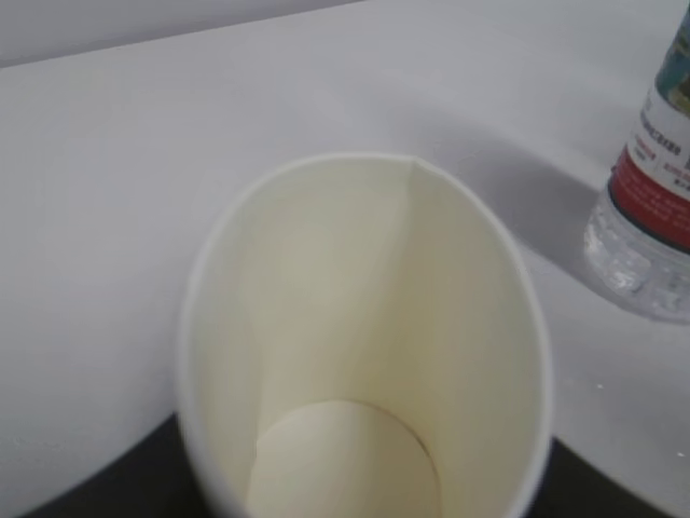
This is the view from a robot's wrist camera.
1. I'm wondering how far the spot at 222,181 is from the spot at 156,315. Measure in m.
I get 0.083 metres.
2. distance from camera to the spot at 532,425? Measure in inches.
The depth is 3.5 inches.
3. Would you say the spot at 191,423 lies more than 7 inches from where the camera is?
No
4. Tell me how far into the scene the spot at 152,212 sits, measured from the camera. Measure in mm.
Its depth is about 227 millimetres.
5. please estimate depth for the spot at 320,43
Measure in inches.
Looks like 15.3 inches.
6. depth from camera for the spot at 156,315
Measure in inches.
Around 7.3 inches.
